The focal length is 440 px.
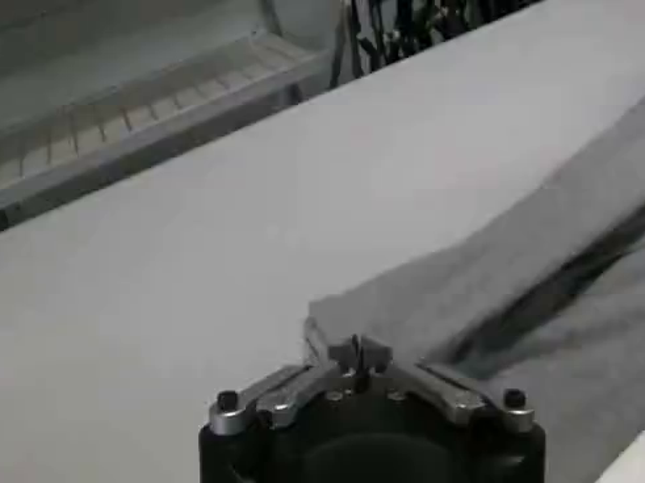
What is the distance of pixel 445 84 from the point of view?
0.599 meters

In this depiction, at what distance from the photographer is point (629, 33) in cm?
59.7

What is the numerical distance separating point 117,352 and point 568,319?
1.105 ft

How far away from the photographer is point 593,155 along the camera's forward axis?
39.5 centimetres

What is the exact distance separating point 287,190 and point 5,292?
0.314m

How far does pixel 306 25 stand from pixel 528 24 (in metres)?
0.840

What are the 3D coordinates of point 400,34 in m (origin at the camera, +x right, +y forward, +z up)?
(0.206, 1.149, 0.549)

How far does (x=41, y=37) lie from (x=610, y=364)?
4.322ft

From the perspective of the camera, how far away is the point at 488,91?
0.556 m

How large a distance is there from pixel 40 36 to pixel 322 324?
3.816ft

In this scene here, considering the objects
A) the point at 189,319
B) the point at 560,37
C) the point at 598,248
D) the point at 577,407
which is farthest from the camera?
the point at 560,37

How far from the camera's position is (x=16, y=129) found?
3.652 feet

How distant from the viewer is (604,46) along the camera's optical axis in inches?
23.03

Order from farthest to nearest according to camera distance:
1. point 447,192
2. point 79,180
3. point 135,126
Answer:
point 79,180, point 135,126, point 447,192

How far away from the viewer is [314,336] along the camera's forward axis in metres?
0.314

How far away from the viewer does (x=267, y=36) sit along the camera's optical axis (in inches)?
49.82

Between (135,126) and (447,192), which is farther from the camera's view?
(135,126)

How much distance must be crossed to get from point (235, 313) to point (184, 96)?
33.00 inches

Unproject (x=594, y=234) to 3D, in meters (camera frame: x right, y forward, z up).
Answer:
(0.200, 0.313, 0.005)

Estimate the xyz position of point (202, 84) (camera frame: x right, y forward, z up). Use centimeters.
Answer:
(-29.3, 107.2, 38.5)

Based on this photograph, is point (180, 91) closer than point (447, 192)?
No

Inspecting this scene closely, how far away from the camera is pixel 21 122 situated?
1.130m

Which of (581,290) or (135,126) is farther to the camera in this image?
(135,126)
